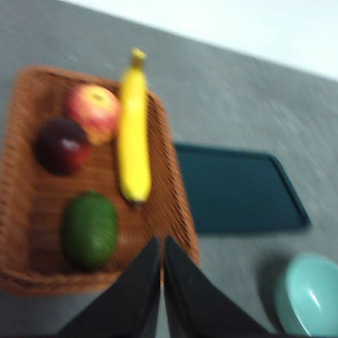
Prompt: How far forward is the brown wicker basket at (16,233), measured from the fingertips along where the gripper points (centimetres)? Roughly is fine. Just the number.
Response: 16

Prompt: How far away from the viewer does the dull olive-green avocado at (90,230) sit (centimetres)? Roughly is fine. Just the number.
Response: 31

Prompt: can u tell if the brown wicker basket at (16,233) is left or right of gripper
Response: left

